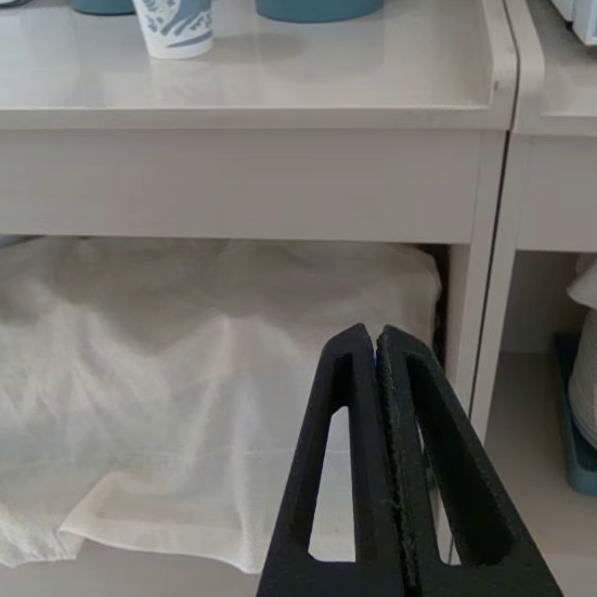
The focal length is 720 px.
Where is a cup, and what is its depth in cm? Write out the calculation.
Location: (186, 30)
Edges: (142, 27), (211, 27)
Size in the image = 211 - 142 = 69 px
Real size ≈ 5.3 cm
Depth = focal length × real size / size in the image = 720 × 5.3 / 69 = 55.3 cm
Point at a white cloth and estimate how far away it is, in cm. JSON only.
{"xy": [90, 366], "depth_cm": 79.9}
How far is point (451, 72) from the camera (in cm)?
50.8
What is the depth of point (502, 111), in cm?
45.5
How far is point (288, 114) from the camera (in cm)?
47.6
